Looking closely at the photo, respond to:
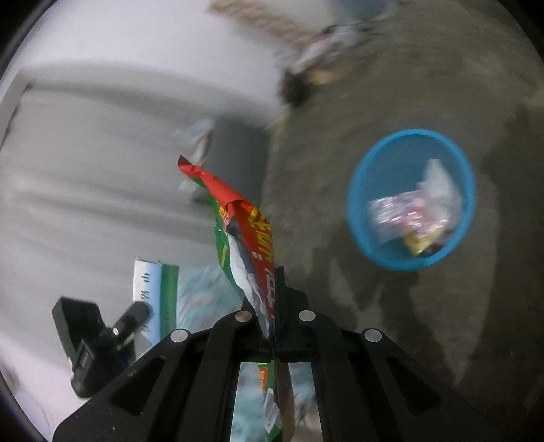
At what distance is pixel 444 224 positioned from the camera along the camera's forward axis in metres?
0.295

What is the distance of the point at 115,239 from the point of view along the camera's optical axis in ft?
3.493

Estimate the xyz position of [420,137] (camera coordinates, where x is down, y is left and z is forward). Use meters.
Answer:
(-0.181, -0.294, 0.330)

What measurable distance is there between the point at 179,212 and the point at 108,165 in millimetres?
647

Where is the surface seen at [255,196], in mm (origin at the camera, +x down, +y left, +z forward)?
(-186, 130, 1299)

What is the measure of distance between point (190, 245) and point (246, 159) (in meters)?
0.665

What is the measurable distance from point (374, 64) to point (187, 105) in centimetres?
128.3

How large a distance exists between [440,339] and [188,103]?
5.993 ft

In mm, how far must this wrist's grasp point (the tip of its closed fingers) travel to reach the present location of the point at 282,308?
39

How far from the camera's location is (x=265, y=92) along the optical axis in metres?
1.197

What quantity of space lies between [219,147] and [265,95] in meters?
0.475

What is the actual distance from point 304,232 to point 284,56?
1.173 metres

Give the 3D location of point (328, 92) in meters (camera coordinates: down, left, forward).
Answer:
(-0.726, -0.287, 0.956)

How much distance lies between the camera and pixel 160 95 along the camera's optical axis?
114.7 centimetres

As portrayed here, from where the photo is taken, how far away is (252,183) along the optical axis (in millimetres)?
1289

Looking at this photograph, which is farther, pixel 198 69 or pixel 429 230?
pixel 198 69

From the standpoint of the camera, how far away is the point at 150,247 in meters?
1.182

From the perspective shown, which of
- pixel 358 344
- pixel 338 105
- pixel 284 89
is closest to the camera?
pixel 358 344

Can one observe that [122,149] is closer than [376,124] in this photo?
No

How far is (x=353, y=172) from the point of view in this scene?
73.2cm

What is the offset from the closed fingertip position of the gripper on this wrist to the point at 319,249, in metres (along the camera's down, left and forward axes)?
(0.057, -0.168, 0.690)

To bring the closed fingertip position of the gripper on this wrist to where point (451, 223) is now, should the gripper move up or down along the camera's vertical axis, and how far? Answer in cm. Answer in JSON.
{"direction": "up", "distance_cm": 4.0}

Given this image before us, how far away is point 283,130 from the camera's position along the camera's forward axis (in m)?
1.348

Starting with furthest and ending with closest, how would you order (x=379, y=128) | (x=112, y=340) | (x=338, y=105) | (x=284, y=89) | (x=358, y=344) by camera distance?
1. (x=284, y=89)
2. (x=338, y=105)
3. (x=379, y=128)
4. (x=112, y=340)
5. (x=358, y=344)

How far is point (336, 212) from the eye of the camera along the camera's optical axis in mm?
779

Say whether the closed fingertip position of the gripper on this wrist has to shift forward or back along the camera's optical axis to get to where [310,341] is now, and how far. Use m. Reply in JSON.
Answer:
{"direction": "back", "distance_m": 0.055}

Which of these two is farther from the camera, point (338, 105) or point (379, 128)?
point (338, 105)
